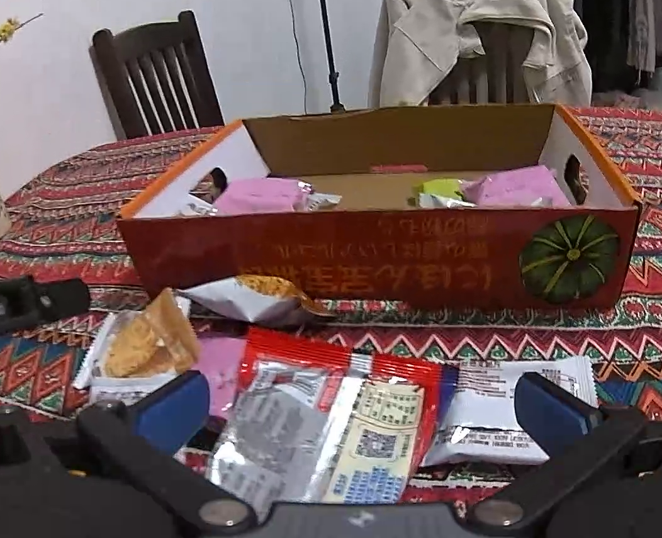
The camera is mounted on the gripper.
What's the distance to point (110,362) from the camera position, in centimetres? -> Approximately 22.9 centimetres
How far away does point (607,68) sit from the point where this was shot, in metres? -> Approximately 2.663 metres
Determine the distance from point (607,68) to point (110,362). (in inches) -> Approximately 138.2 inches
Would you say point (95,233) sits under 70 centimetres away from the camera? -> Yep
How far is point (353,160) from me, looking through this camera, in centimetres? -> Approximately 46.8 centimetres
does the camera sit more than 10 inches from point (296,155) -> Yep
